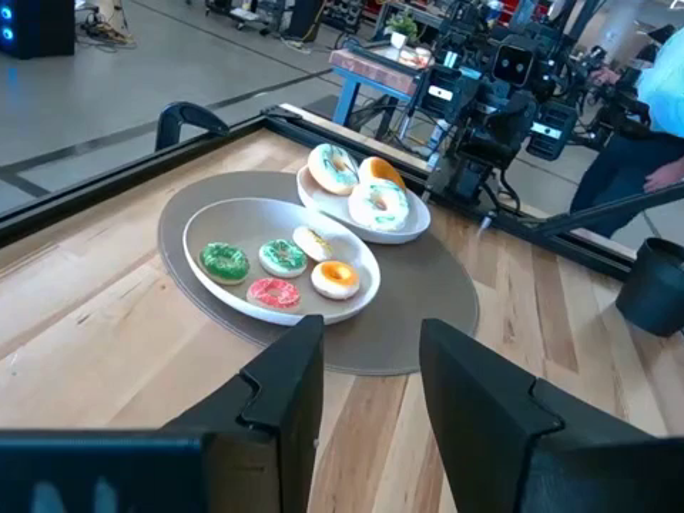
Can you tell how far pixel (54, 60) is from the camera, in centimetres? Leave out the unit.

326.2

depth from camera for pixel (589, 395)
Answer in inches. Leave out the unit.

18.8

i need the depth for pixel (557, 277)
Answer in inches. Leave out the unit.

27.3

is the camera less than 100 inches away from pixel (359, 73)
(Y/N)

Y

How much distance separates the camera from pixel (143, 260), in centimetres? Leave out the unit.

43.9

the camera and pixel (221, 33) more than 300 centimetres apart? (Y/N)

Y

